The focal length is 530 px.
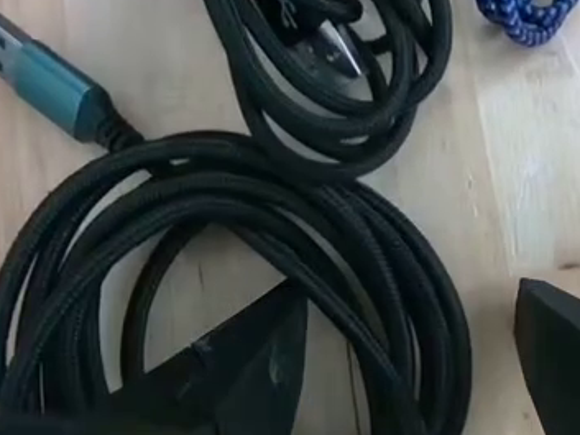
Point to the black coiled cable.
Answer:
(242, 251)

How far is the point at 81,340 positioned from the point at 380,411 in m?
0.06

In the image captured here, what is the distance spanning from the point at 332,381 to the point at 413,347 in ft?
0.06

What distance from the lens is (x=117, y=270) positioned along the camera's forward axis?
121mm

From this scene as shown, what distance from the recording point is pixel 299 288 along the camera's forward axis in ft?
0.33

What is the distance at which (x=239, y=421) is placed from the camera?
0.07 meters

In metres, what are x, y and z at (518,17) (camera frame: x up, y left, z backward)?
(0.040, -0.045, -0.100)

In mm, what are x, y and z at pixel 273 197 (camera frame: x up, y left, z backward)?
(4, 3, -104)

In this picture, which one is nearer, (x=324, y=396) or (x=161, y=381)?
(x=161, y=381)

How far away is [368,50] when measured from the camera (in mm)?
108

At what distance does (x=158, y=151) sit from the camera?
0.363ft

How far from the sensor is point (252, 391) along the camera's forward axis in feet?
0.23

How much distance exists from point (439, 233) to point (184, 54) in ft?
0.23

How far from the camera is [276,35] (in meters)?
0.11

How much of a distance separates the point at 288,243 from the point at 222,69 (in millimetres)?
46

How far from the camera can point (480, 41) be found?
11.2 cm

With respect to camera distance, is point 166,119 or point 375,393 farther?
point 166,119
